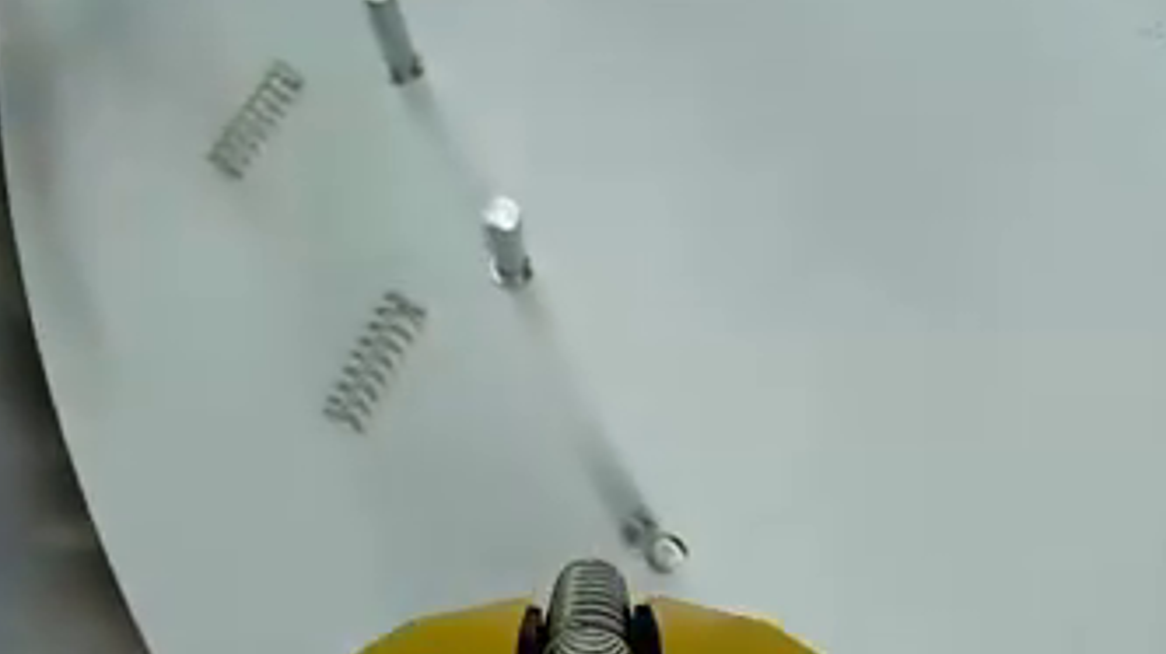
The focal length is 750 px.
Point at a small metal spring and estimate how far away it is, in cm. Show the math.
Pixel: (397, 323)
Edges: (340, 421), (409, 299)
Size in the image = √((409 − 340)² + (421 − 299)²) = 140 px
Physical size ≈ 5.3 cm
Depth = focal length × physical size / size in the image = 750 × 5.3 / 140 = 28.4 cm
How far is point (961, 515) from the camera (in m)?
0.251
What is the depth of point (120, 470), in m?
0.256
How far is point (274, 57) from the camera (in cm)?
30.6
